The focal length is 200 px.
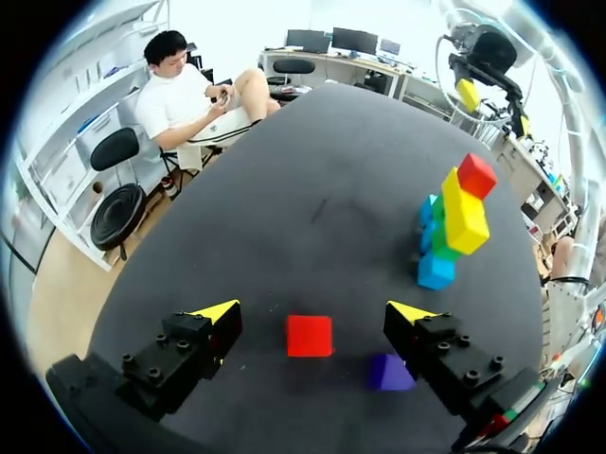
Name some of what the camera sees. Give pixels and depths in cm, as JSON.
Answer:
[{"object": "purple cube", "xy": [390, 372], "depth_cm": 11.5}, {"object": "loose red cube", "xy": [310, 335], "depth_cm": 13.0}]

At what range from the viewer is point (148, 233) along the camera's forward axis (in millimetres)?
192

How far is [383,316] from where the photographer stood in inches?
6.65

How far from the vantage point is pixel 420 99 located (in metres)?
1.917

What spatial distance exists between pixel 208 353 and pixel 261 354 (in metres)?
0.095

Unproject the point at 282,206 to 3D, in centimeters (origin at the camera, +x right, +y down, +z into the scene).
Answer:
(-3.5, -2.9, 23.2)

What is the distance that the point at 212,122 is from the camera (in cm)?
85.0

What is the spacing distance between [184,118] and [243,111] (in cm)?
33.1

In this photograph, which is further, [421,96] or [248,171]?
[421,96]

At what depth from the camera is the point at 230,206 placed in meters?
0.225

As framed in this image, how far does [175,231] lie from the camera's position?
0.198m

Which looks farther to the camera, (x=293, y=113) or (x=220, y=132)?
(x=220, y=132)

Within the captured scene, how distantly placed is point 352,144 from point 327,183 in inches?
4.93

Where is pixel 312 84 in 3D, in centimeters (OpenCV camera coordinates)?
(1.1, -223.9, 244.3)

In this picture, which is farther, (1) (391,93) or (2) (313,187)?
(1) (391,93)

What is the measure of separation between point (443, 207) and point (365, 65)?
7.582 ft

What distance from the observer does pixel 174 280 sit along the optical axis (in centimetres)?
16.6

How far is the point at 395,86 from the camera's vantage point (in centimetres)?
167.1
